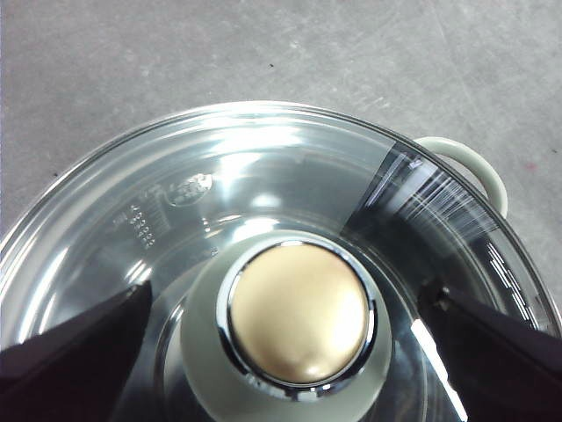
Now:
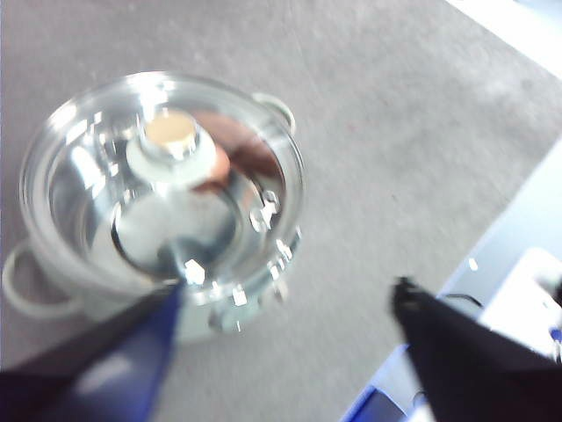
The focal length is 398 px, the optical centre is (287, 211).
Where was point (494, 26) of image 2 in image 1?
out of view
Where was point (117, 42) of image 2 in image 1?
[182, 23]
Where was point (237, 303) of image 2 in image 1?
out of view
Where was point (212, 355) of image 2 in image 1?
out of view
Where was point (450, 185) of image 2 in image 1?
out of view
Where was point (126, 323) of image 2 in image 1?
on the gripper
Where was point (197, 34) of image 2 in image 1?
[294, 12]
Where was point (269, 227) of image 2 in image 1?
out of view
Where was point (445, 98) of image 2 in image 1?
out of view
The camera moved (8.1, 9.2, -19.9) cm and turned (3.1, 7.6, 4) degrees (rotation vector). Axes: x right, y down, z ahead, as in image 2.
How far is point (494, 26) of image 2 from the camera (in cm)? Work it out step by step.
In image 1: out of view, so can't triangulate
Estimated depth ≈ 84.7 cm
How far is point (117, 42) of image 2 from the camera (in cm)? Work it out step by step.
In image 1: (182, 23)
Lens distortion: small
Corrected for the turn = (182, 23) rotated by (-3.1, -7.6, -4) degrees = (114, 50)
Shift in y = 50 − 42 = 8 px, too small to triangulate
Estimated depth ≈ 61.0 cm
